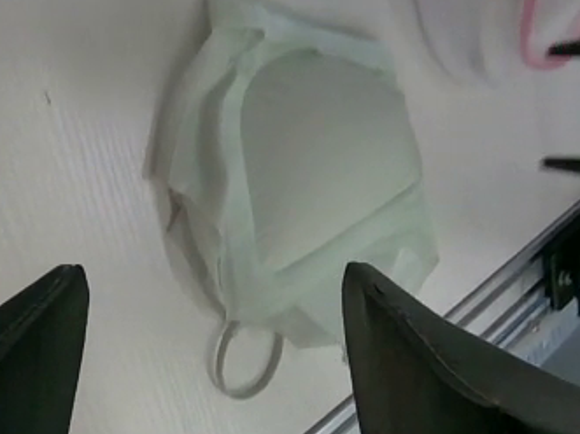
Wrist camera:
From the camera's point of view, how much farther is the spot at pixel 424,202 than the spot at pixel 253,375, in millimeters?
68 mm

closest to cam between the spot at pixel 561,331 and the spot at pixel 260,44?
the spot at pixel 260,44

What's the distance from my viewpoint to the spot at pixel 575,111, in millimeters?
627 mm

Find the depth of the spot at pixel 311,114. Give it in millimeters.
384 mm

